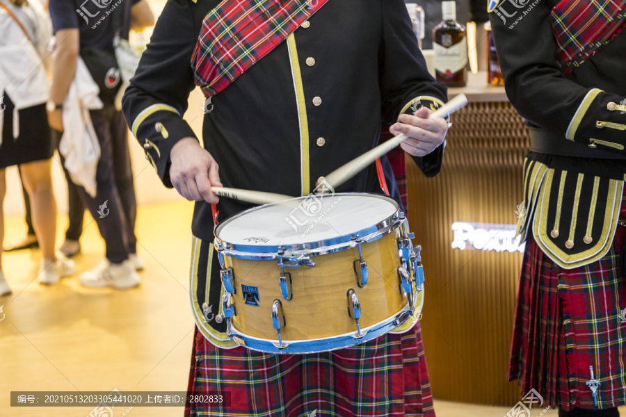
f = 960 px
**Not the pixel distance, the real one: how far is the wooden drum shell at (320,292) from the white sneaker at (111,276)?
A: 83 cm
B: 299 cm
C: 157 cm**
B

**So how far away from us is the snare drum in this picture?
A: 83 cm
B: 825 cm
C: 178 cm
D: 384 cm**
C

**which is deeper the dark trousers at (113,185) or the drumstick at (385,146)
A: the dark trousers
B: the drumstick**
A

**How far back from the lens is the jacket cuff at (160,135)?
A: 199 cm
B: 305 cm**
A

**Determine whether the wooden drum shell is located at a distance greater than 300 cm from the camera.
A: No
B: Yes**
A

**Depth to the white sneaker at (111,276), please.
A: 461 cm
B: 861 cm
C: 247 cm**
A

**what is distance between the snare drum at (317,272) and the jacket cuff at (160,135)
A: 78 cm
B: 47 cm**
B

